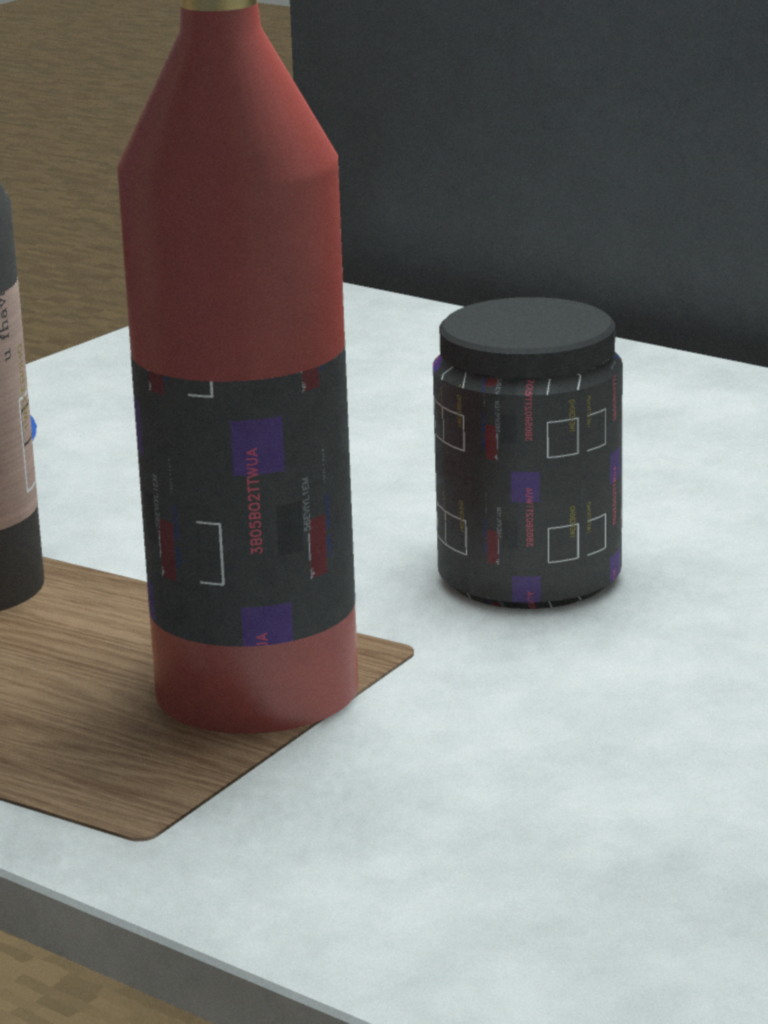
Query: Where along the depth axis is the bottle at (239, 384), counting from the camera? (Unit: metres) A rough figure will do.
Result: 1.0 m
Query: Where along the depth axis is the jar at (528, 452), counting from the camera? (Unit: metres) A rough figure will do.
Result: 1.1 m
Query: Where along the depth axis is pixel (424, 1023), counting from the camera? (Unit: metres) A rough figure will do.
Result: 0.9 m
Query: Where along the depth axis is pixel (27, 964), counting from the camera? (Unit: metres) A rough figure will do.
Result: 2.4 m
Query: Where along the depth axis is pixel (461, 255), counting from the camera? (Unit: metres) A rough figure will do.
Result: 1.6 m
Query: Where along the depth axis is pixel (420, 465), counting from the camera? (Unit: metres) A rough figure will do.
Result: 1.3 m
